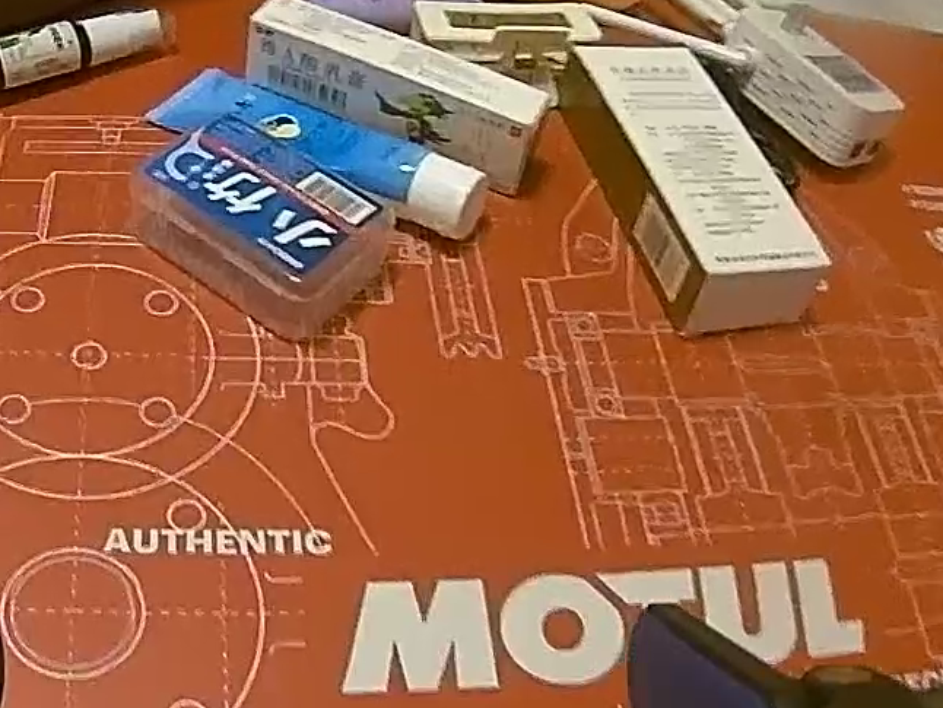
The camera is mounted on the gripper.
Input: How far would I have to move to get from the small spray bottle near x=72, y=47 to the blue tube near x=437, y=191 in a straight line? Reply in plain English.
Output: Straight line: 17.0 cm.
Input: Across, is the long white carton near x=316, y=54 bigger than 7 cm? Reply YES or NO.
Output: NO.
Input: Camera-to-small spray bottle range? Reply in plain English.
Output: About 44.4 cm from the camera.
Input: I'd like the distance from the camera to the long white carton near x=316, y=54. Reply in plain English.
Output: I'd say 43.4 cm.
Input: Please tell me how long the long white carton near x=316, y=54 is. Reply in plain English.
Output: Maybe 12.6 cm.
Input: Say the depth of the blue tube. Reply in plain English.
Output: About 40.1 cm from the camera.
